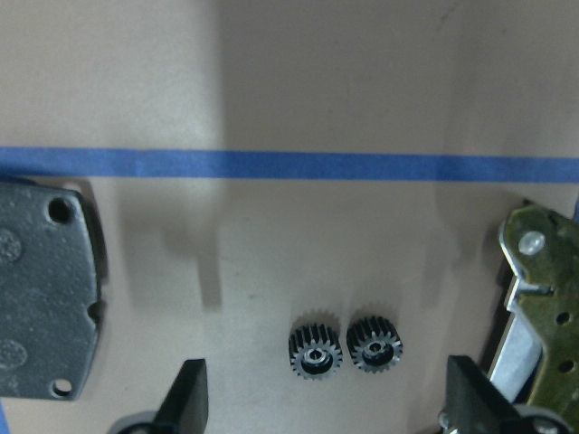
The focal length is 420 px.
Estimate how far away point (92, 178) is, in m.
0.14
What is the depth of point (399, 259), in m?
0.17
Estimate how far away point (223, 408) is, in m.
0.18
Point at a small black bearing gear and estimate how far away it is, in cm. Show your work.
Pixel: (317, 357)
Opposite edges: (308, 325), (321, 379)
Size in the image = √((321 - 308)² + (379 - 325)²) = 56 px
Physical size ≈ 2.3 cm
Depth = focal length · physical size / size in the image = 420 · 2.3 / 56 = 17.2 cm
